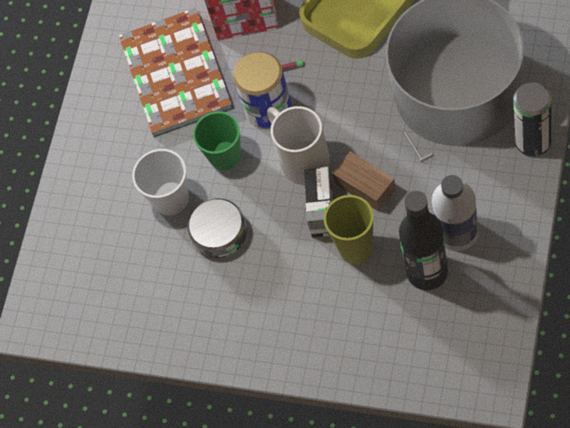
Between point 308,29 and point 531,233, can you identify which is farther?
point 308,29

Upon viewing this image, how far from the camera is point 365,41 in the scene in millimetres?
2609

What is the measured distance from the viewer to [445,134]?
2.481 m

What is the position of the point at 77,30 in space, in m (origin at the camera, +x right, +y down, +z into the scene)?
(-0.456, -0.403, 3.702)

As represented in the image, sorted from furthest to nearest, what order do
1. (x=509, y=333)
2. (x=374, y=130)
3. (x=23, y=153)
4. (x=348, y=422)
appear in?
(x=23, y=153) → (x=348, y=422) → (x=374, y=130) → (x=509, y=333)

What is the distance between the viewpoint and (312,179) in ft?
8.062

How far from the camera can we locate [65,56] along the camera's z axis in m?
3.676

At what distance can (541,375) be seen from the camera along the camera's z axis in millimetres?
3208

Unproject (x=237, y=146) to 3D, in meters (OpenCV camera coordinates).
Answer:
(-0.070, -0.100, 2.502)

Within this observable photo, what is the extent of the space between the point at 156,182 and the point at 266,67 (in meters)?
0.243

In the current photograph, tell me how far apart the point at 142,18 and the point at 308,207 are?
472 mm

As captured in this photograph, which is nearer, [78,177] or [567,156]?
[78,177]

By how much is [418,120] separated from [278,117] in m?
0.206

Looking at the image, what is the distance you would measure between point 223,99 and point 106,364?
1.479 feet

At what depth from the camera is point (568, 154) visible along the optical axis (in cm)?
340.3

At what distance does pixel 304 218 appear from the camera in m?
2.495

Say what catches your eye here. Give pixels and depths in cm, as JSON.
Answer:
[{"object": "bottle", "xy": [456, 212], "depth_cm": 233.6}, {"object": "can", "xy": [533, 119], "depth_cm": 238.0}]

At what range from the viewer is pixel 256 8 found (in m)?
2.585
